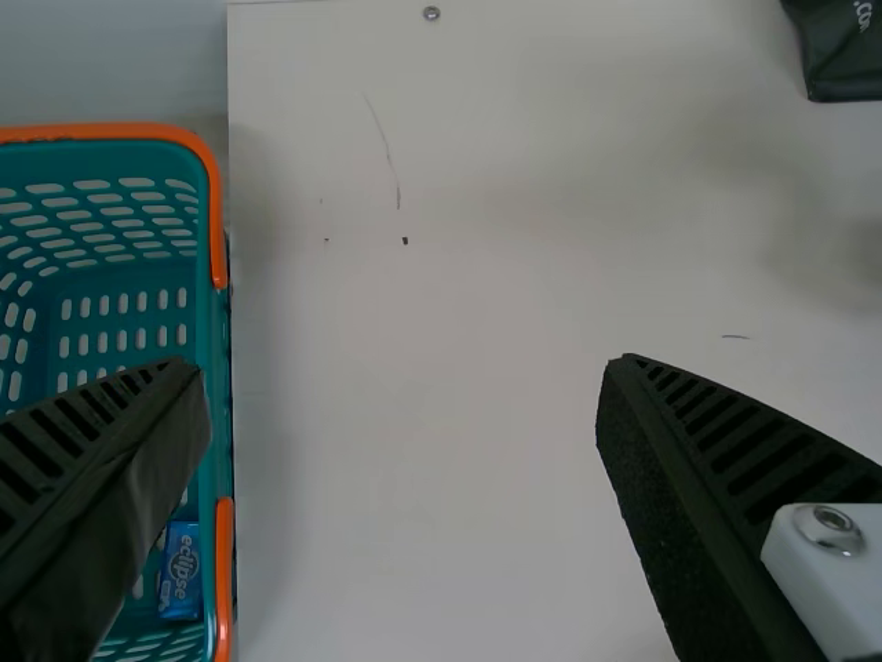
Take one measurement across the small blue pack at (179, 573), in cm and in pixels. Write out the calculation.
Real span ~ 7.7 cm
Edge pixels: (179, 520), (179, 619)
Apparent span = 619 - 520 = 99 px
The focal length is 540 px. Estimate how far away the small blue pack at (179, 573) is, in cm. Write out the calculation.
Distance = focal length * real span / apparent span = 540 * 7.7 / 99 = 42.0 cm
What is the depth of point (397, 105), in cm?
43.2
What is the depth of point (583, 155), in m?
0.429
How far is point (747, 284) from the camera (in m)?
0.407
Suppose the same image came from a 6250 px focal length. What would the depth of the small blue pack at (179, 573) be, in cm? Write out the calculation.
Distance = focal length * real span / apparent span = 6250 * 7.7 / 99 = 486.1 cm
